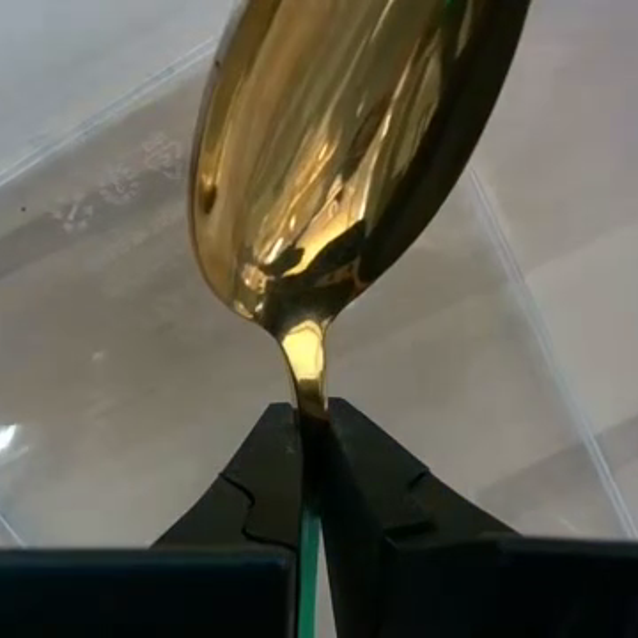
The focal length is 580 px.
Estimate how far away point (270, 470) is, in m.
0.076
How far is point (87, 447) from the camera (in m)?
0.118
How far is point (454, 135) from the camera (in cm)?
9.0
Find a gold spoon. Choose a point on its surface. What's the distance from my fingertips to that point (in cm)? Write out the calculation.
Where the fingertips would meet: at (299, 425), depth ≈ 11.0 cm
Gold spoon: at (350, 100), depth ≈ 8.6 cm
Forward = object depth - fingertip depth = 8.6 - 11.0 = -2.4 cm
Right of the fingertips ≈ 0.6 cm
Down from the fingertips ≈ -5.3 cm
Distance = √(forward² + right² + down²) = √((-2.4)² + 0.6² + (-5.3)²) = 5.8 cm
